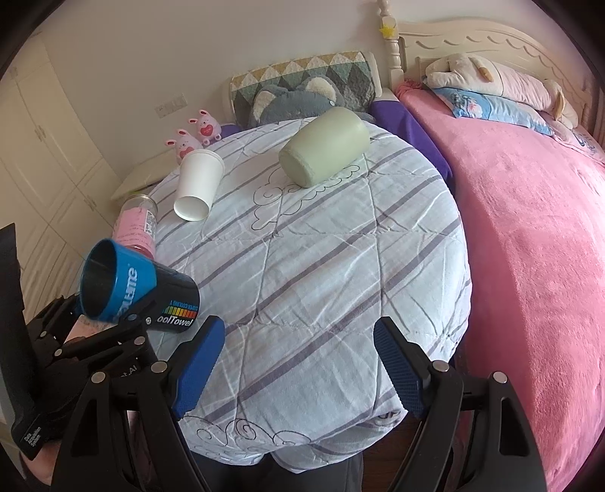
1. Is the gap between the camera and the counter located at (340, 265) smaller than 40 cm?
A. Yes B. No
A.
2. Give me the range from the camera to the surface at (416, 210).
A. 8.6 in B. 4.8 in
A.
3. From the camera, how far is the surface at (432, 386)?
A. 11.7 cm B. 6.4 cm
B.
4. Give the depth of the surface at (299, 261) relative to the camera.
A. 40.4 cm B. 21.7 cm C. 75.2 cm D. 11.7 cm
B.
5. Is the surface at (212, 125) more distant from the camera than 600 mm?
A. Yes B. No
A.
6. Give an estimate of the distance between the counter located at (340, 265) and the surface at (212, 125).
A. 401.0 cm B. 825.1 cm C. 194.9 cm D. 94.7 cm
D.
